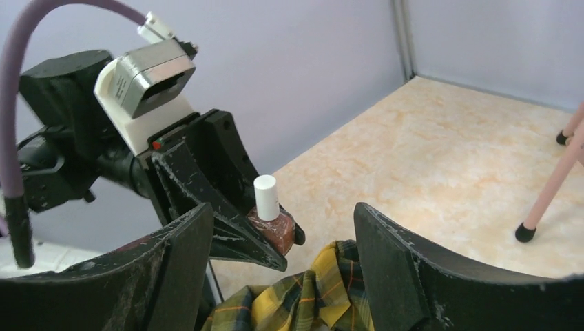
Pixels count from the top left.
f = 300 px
| measured fingertip distance to the white cap | 6 cm |
| forward gap from the gripper tips along the approach axis to the polish bottle | 3 cm |
| approach-axis distance from the jaw tips to the plaid sleeve | 4 cm |
| L/R of the plaid sleeve w.r.t. gripper | right |
